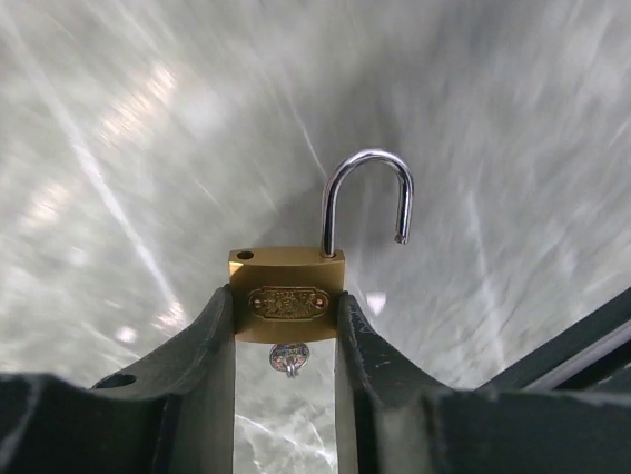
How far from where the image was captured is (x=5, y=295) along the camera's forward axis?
172 millimetres

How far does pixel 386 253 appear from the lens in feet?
0.58

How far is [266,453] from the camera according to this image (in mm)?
65

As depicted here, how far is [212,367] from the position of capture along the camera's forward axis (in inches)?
3.19

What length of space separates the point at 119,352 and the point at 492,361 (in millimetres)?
169

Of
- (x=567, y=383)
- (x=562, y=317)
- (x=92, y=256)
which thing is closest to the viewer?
(x=92, y=256)

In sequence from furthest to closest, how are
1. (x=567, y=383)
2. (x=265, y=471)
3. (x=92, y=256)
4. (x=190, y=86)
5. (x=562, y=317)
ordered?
1. (x=567, y=383)
2. (x=562, y=317)
3. (x=92, y=256)
4. (x=190, y=86)
5. (x=265, y=471)

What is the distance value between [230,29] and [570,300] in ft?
0.58

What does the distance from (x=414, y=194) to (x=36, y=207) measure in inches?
5.55

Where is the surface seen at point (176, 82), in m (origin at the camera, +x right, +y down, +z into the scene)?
(-0.046, -0.051, 0.146)

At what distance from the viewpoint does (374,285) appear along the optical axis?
18.1 cm

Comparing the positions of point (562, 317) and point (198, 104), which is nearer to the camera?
point (198, 104)

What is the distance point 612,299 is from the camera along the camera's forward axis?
0.649 ft

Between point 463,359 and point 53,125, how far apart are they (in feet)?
0.63

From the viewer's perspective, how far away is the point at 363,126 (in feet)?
0.51

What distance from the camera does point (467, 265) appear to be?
0.18 meters

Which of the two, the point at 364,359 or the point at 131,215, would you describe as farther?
the point at 131,215

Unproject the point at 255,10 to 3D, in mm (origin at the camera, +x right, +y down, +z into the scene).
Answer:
(-19, -72, 139)

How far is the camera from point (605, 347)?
0.694 ft

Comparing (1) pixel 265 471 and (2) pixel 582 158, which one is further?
(2) pixel 582 158

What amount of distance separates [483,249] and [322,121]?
84 millimetres

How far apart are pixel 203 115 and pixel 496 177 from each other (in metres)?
0.11

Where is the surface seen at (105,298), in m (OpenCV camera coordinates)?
(-0.086, 0.025, 0.175)
